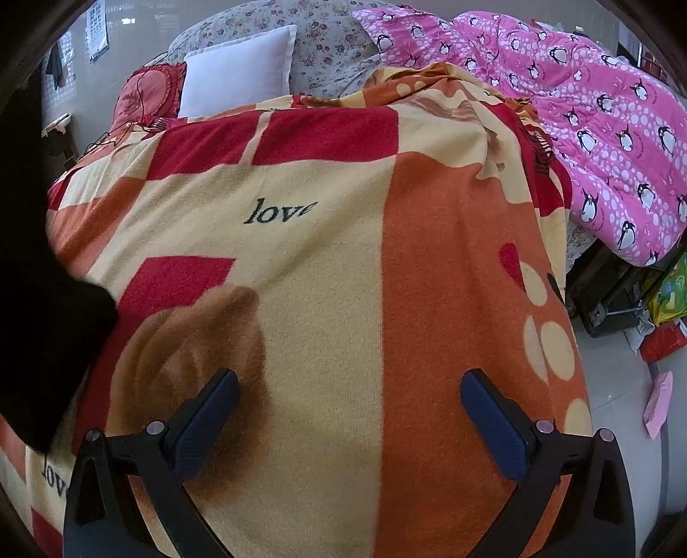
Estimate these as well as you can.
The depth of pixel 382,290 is 13.8 cm.
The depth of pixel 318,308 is 13.3 cm.
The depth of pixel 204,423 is 7.3 cm.
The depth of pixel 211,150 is 19.5 cm.
